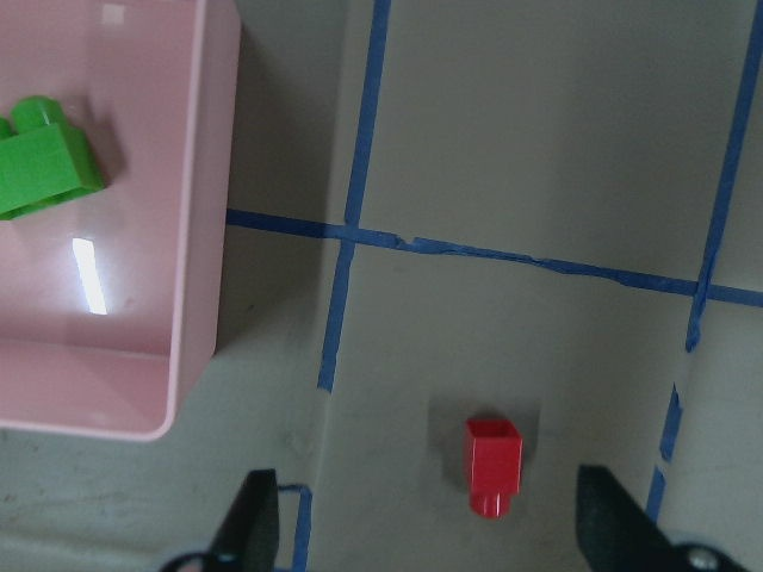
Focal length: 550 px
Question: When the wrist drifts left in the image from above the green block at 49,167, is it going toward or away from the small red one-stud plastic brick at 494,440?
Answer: Away from

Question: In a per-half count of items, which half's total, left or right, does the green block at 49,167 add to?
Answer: Left

